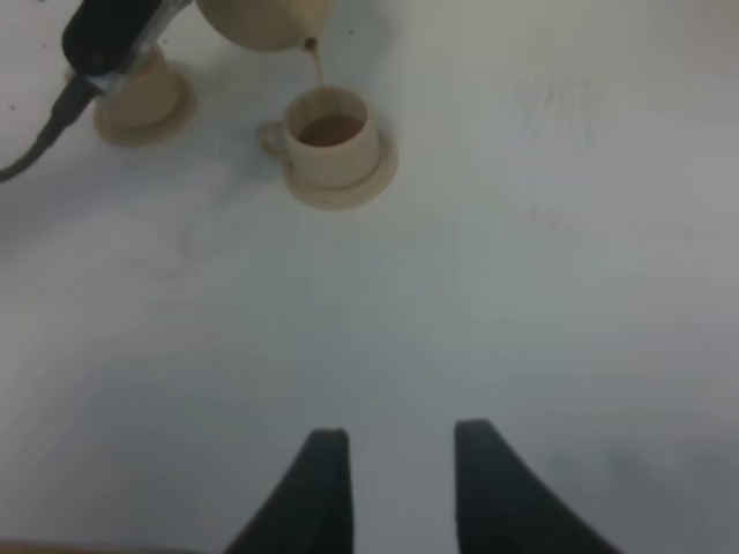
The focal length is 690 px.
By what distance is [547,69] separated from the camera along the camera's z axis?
16.59 inches

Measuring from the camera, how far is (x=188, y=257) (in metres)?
0.380

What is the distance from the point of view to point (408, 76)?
1.425 feet

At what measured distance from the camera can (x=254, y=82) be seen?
450 millimetres

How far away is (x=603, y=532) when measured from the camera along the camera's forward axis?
278 mm

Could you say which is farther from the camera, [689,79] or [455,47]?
[455,47]

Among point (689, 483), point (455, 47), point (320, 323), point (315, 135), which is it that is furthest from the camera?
point (455, 47)

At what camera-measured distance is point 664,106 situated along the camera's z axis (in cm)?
39.3

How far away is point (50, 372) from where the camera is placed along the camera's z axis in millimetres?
353

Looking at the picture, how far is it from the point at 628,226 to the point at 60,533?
1.054 ft

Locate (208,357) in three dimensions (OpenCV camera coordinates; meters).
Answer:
(-0.079, 0.038, 0.345)

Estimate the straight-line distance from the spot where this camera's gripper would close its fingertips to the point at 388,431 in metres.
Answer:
0.196

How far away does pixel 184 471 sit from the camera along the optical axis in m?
0.315

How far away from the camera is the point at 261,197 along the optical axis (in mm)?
397

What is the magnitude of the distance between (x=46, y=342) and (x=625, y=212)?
1.000 ft

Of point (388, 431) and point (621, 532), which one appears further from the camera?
point (388, 431)

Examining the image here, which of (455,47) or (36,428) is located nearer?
(36,428)

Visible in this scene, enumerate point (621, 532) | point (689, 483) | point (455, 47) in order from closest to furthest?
point (689, 483) → point (621, 532) → point (455, 47)

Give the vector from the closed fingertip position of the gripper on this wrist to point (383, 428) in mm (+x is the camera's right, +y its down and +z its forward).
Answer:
(3, 36, 193)

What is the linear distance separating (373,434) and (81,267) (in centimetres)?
19.3

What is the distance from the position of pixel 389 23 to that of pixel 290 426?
11.14 inches

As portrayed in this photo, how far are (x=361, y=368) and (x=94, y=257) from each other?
16.9 cm

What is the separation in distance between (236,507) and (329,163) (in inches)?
6.85

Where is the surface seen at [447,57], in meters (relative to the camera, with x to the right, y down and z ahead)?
(0.050, -0.141, 0.439)

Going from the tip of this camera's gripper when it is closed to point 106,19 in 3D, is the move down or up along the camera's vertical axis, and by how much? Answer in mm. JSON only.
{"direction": "up", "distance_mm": 140}

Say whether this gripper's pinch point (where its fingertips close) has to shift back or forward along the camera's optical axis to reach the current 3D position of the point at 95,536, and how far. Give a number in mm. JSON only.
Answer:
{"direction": "back", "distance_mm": 24}

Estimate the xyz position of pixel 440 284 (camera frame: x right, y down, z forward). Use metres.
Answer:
(0.037, 0.002, 0.350)
